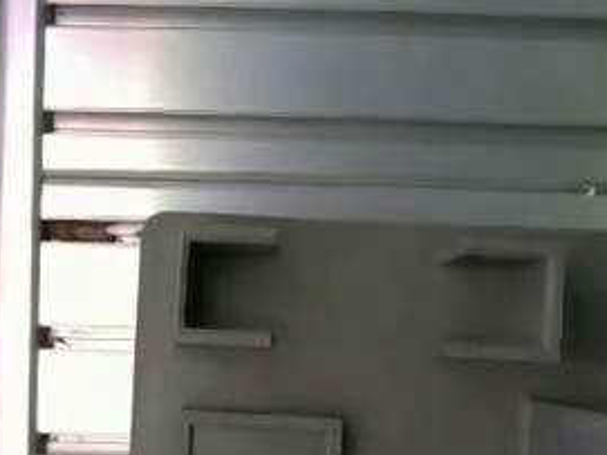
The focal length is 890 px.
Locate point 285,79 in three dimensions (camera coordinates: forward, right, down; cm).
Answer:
(33.9, -0.7, -5.3)

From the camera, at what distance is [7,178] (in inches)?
12.83

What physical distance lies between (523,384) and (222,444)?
0.111m

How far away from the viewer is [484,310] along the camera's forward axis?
32.6 cm

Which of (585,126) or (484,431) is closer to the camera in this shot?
(484,431)

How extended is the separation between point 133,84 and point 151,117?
0.046 ft

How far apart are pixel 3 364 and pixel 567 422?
0.199 meters

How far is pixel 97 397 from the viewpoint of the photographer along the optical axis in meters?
0.320

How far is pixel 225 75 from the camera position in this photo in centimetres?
33.7

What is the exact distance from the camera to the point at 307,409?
0.317 metres

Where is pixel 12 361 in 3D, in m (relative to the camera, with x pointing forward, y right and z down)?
(0.318, -0.108, 0.049)

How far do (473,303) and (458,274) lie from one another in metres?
0.012

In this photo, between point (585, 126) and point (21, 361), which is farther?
point (585, 126)

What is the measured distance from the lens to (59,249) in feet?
1.063

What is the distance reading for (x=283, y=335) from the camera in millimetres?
320

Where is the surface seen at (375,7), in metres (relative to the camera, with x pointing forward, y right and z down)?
(0.345, 0.026, -0.080)

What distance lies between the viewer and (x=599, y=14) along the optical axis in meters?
0.350

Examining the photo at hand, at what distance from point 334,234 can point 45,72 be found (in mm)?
122

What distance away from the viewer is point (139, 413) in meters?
0.313

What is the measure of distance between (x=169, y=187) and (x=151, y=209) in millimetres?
11

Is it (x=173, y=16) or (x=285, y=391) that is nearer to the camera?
(x=285, y=391)
